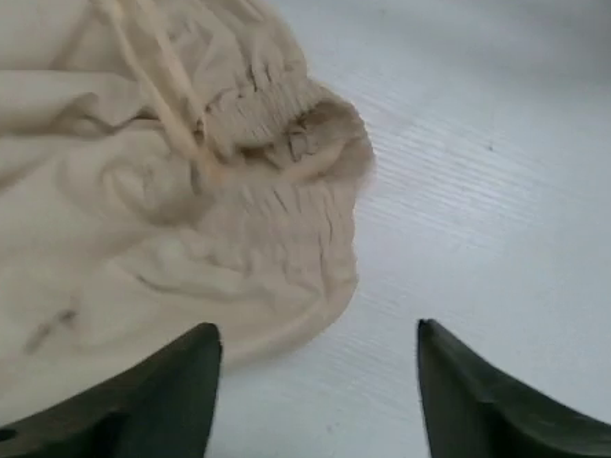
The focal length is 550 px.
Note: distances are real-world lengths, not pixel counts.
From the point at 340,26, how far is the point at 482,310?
223 millimetres

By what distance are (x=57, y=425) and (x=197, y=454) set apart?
4.9 cm

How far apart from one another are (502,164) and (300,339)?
0.191 metres

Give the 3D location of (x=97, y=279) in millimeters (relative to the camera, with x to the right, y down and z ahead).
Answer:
(-134, 33, 357)

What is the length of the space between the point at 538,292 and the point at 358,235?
137mm

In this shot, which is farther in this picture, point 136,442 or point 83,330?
point 83,330

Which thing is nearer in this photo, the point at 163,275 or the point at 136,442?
the point at 136,442

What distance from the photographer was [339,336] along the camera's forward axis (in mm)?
366

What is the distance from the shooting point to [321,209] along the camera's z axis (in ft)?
1.227

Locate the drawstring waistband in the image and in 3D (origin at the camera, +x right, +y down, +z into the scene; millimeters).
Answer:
[259,134], at (-30, -62, 363)

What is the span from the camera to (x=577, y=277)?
38.3 centimetres

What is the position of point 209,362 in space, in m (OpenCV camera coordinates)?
(-0.024, 0.033, 0.135)

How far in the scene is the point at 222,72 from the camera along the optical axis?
35.8cm

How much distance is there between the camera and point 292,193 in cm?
37.4

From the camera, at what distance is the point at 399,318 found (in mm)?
370

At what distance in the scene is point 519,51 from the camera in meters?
0.398

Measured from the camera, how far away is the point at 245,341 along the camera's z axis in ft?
1.181
